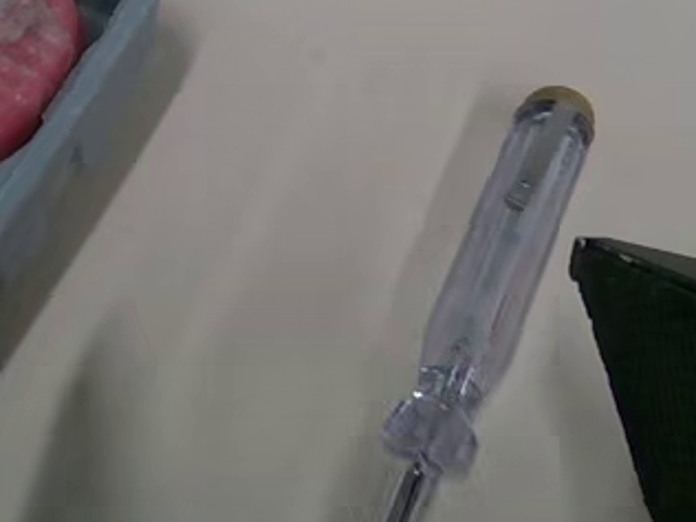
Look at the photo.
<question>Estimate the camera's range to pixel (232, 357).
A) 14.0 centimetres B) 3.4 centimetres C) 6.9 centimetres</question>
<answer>A</answer>
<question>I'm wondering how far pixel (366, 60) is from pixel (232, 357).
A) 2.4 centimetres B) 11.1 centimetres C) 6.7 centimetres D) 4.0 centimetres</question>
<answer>C</answer>
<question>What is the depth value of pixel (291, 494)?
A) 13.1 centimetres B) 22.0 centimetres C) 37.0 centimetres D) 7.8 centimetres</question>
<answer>A</answer>
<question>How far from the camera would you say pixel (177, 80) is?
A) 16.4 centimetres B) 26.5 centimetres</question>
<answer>A</answer>
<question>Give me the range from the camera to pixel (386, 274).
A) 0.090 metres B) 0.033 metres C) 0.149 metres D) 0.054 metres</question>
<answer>C</answer>
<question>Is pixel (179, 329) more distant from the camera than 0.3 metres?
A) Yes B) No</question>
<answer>B</answer>
